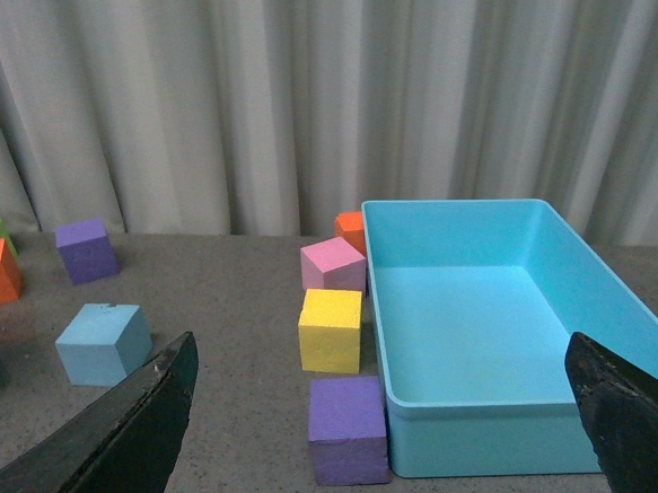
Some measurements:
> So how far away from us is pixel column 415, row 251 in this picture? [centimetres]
Depth: 61.5 centimetres.
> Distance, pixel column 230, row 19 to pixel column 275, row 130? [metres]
About 0.149 metres.
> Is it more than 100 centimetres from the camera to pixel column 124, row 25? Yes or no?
No.
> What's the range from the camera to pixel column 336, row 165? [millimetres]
Pixel column 336, row 165 sits about 689 millimetres away.
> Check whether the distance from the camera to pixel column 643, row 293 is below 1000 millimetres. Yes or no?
Yes.
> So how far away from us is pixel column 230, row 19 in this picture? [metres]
0.574 metres, roughly.
